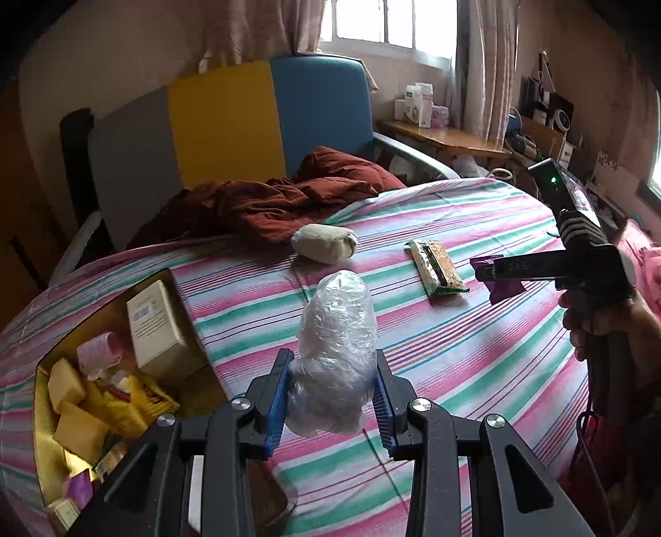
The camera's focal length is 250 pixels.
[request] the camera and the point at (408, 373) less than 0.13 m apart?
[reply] no
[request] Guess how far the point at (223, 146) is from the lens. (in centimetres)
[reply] 70.6 cm
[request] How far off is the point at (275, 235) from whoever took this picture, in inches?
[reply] 12.9 in
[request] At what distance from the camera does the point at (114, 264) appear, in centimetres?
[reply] 35.4 cm
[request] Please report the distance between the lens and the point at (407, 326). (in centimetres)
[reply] 26.2 cm
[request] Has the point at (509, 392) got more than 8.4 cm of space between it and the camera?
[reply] yes
